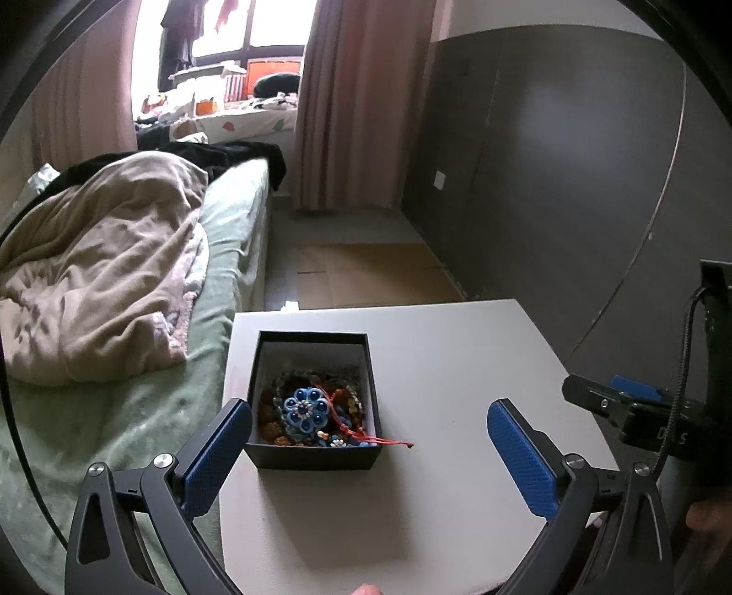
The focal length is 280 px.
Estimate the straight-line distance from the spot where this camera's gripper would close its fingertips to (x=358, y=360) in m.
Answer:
0.157

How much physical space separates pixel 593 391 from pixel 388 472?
0.599 feet

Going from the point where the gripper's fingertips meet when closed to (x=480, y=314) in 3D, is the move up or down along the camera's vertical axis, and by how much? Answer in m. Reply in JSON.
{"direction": "up", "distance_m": 0.040}

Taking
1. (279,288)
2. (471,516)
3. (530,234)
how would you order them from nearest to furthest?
(471,516)
(530,234)
(279,288)

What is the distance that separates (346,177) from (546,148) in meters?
1.132

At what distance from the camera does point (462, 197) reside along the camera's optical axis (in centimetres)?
109.9

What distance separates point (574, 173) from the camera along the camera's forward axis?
1.787ft

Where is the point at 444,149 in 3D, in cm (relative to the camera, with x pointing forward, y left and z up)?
(115.9, -37.1, 82.1)

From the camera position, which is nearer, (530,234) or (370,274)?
(530,234)

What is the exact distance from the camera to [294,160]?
1.302 meters

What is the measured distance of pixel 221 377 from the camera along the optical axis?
296 mm

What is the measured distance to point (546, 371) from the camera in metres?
0.329

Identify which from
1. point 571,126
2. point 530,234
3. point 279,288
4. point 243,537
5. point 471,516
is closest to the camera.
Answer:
point 243,537

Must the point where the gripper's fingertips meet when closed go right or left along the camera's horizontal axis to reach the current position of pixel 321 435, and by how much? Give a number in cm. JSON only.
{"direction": "left", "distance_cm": 3.8}

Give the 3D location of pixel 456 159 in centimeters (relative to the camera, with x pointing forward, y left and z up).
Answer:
(108.7, -40.1, 71.6)

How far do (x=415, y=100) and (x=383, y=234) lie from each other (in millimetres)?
821

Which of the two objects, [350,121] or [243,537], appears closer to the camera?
[243,537]

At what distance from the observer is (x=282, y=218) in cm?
151.2

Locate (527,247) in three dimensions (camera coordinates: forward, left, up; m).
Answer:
(0.786, -0.513, 0.227)

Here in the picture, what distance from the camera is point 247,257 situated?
560 mm

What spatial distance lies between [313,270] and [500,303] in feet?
2.975

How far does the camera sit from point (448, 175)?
116.8 cm

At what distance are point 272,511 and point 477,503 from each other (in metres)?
0.183

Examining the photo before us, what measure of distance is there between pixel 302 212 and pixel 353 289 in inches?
30.85

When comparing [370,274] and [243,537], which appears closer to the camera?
[243,537]

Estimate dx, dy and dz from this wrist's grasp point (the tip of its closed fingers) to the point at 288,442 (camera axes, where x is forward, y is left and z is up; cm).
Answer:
(8.5, 6.7, -7.1)

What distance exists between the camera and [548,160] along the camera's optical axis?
62.1 centimetres
